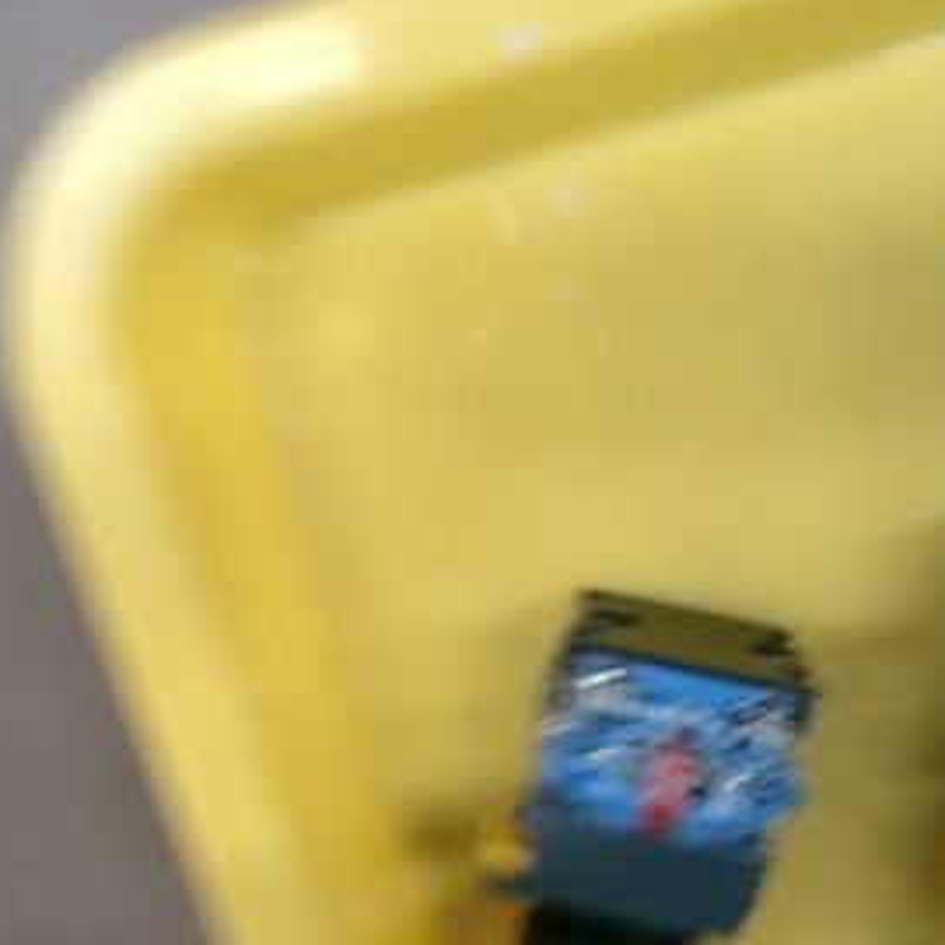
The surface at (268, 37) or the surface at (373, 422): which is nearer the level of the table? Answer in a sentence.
It's the surface at (373, 422).

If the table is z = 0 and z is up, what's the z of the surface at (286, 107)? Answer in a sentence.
Its height is 0.028 m.

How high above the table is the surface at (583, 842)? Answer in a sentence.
It's 0.028 m up.

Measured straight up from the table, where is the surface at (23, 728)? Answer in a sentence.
Its height is 0.000 m.

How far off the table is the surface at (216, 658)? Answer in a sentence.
It's 0.024 m up.

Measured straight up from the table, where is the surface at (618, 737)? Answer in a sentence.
It's 0.028 m up.

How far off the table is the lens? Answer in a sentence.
It's 0.195 m up.

